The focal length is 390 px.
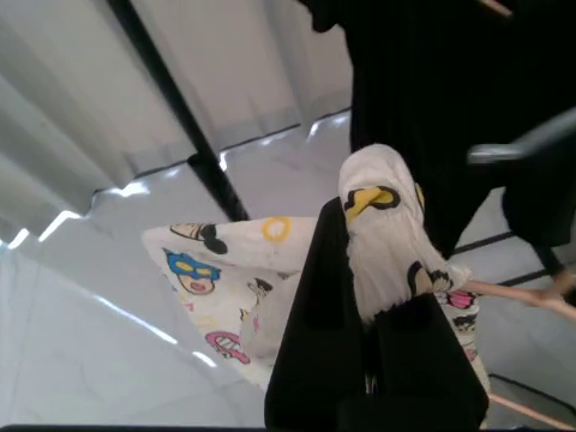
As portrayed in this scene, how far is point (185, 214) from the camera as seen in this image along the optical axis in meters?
1.511

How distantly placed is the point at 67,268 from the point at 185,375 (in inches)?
25.98

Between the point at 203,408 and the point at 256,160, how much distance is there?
905 millimetres

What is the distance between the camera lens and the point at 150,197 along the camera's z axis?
1583 mm

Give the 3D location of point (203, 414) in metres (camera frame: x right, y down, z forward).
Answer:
(-0.235, 0.562, 1.113)

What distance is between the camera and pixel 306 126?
1570mm

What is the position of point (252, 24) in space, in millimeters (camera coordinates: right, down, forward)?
(-106, -595, 1215)

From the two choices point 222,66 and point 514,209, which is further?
point 222,66

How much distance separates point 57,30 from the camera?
111.8 cm

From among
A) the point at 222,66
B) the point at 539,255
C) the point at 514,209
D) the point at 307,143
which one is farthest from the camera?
the point at 307,143

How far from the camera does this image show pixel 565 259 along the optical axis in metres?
1.050

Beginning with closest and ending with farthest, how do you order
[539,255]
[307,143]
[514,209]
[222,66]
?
[514,209] < [539,255] < [222,66] < [307,143]

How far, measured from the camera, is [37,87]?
1241 millimetres

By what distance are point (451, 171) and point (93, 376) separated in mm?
1236

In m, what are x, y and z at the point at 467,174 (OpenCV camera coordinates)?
(0.254, -0.059, 0.529)

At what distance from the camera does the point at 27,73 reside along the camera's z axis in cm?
120.2

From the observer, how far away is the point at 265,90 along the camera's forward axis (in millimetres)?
1447

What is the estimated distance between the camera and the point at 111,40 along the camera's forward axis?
1174mm

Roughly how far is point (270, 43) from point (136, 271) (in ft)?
2.998

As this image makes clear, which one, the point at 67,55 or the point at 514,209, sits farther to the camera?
the point at 67,55

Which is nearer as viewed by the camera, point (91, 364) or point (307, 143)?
point (91, 364)

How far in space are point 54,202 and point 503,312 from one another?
161.3cm

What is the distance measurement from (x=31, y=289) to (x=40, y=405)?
1.416 ft
